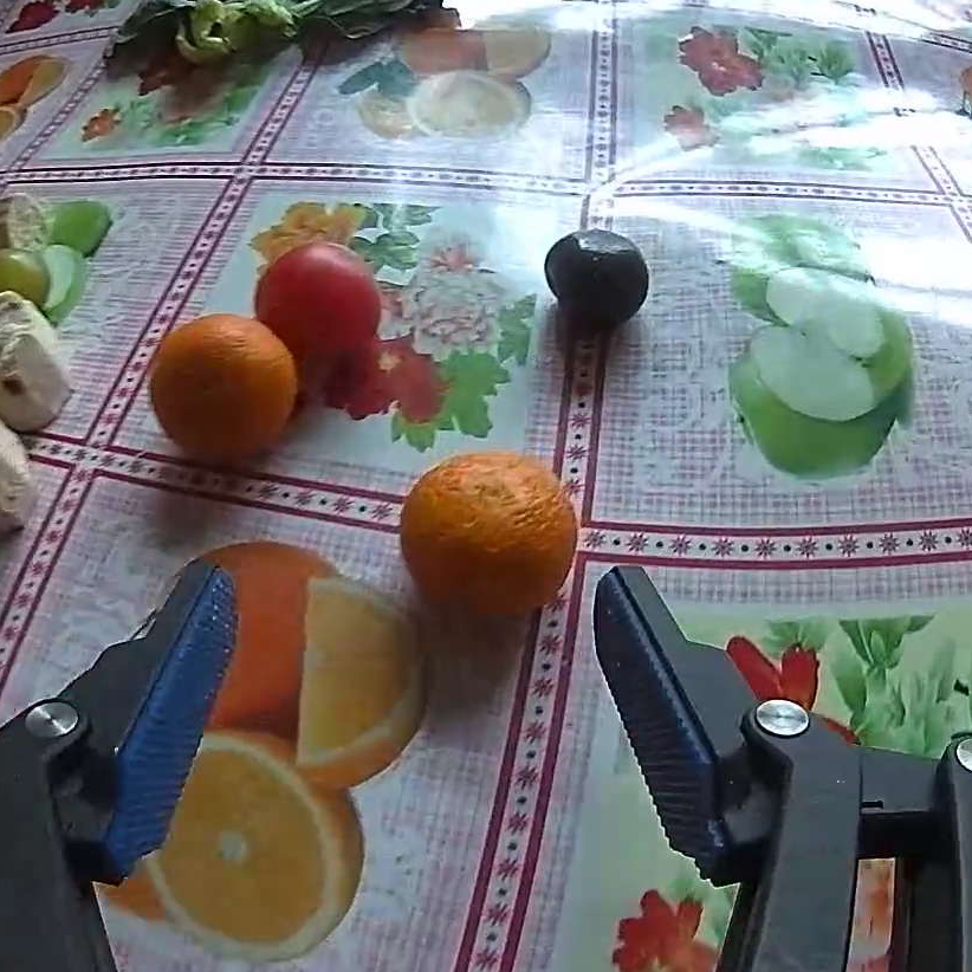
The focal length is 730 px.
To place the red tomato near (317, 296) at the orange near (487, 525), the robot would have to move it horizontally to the right in the image.
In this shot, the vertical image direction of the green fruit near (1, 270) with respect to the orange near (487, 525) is up.
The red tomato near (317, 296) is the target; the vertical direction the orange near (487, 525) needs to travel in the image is up.
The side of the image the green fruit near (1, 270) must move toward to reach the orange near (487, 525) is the right.
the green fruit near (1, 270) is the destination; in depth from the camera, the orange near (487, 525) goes farther
